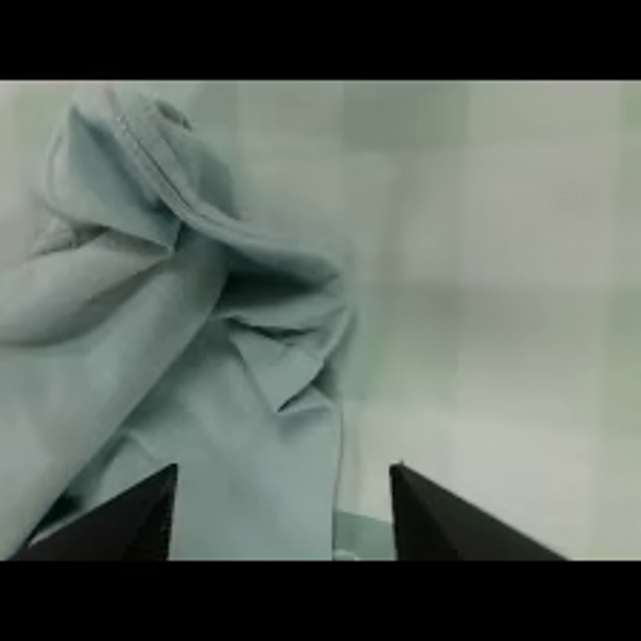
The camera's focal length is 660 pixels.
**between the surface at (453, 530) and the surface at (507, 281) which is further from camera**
The surface at (507, 281)

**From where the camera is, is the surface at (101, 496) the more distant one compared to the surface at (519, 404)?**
Yep

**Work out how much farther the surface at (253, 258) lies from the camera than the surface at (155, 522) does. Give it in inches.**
2.1 in

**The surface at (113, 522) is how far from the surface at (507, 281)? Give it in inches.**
4.9 in

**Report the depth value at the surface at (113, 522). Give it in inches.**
5.9 in

